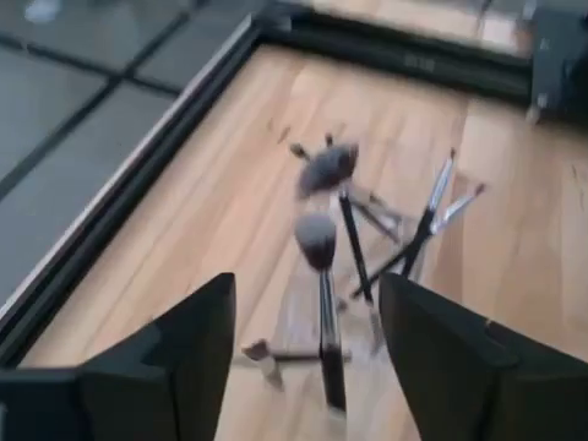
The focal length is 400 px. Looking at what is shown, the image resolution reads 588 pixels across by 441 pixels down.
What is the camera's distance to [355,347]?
0.887 feet

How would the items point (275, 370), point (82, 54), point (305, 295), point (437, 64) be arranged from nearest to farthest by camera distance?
point (275, 370)
point (305, 295)
point (437, 64)
point (82, 54)

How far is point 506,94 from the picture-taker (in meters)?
0.420

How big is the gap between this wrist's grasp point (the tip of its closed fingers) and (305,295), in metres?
0.183

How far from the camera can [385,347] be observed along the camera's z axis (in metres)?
0.271

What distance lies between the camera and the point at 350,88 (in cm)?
43.2

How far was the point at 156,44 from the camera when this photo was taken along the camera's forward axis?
191.7 cm

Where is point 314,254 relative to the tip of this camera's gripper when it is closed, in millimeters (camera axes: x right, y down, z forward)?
(4, -5, 72)

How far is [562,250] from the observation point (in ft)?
1.069

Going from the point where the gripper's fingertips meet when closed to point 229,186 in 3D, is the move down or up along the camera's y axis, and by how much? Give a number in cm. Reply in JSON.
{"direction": "up", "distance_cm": 4.9}

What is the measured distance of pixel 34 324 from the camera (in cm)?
26.1

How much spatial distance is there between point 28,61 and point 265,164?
201.7cm

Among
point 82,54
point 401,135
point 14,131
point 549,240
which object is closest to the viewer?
point 549,240

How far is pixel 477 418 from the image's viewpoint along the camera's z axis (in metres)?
0.066

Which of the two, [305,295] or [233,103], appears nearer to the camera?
[305,295]

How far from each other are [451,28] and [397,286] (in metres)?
0.504

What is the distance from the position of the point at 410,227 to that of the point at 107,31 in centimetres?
217.2

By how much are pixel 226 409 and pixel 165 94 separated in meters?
1.692

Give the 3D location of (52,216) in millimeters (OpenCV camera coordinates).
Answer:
(-840, -15, 1326)

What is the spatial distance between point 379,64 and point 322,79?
0.066 m

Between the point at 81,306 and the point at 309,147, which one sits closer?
the point at 81,306

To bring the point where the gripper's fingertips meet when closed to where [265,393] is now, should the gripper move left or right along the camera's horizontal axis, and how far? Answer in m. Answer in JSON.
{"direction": "left", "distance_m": 0.023}

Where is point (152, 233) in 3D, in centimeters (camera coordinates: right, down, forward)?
(-11.4, 1.0, 31.2)

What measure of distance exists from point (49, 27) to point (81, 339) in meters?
2.300

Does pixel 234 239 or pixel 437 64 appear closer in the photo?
pixel 234 239

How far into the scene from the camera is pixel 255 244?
0.312 metres

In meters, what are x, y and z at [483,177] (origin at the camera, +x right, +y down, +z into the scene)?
(0.171, -0.039, 0.367)
